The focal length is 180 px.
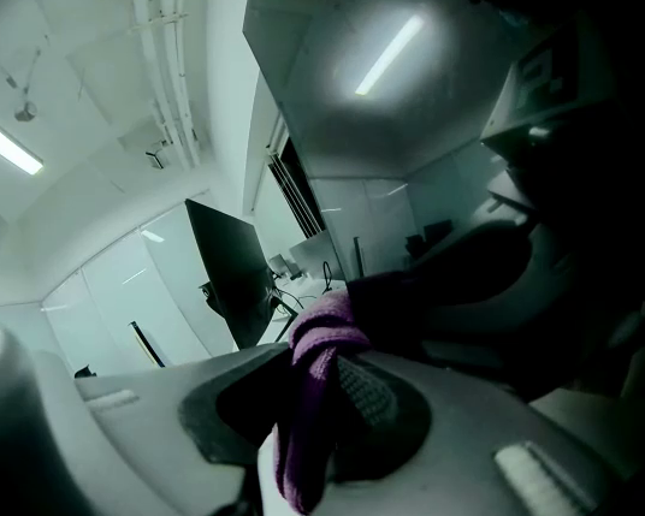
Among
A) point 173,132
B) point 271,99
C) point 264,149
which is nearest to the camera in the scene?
point 271,99

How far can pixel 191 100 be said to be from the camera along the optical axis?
1.63 m

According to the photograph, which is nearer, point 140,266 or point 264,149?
point 264,149

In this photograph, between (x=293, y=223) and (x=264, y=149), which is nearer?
(x=264, y=149)

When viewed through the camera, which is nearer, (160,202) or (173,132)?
(173,132)

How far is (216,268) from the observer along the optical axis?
1.209ft

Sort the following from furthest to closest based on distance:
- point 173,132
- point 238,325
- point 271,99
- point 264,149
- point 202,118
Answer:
1. point 202,118
2. point 173,132
3. point 264,149
4. point 271,99
5. point 238,325

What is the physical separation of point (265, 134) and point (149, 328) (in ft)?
9.93

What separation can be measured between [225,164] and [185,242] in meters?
1.29

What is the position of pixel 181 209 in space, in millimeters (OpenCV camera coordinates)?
(-2108, -712, 2208)

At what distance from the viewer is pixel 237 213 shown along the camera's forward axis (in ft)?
8.42

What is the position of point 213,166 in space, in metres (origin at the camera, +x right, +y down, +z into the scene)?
(-1.714, -1.456, 2.391)

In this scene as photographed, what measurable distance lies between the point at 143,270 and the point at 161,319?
2.565ft

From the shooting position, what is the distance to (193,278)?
2274 millimetres

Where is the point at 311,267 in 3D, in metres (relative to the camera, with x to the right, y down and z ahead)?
(-0.070, 0.060, 1.117)

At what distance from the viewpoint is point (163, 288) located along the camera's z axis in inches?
81.50

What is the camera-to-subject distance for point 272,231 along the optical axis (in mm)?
2258

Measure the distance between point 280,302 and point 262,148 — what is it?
1199 mm

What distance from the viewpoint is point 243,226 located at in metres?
0.71

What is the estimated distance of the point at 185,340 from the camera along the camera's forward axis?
85.04 inches

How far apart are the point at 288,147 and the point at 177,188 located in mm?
2239

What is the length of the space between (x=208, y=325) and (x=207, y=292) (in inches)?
41.92

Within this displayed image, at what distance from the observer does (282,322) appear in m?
0.78
